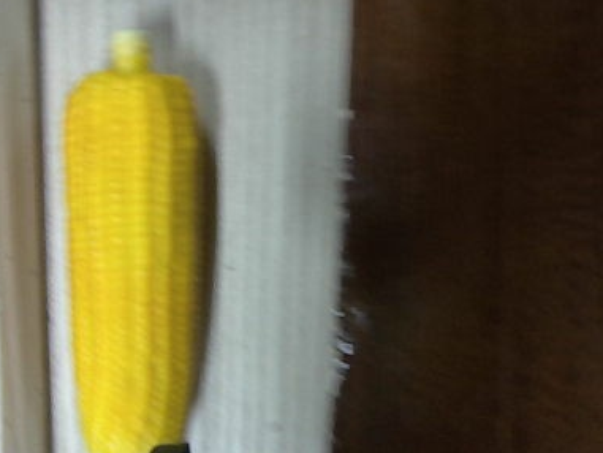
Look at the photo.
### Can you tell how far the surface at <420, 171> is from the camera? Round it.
0.22 metres.

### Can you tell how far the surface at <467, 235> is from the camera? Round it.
0.22 metres.

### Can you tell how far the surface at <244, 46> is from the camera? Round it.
0.30 metres.

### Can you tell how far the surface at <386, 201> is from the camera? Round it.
0.22 metres.

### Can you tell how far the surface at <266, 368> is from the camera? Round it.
0.32 metres.

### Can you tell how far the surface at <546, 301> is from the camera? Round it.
0.22 metres.

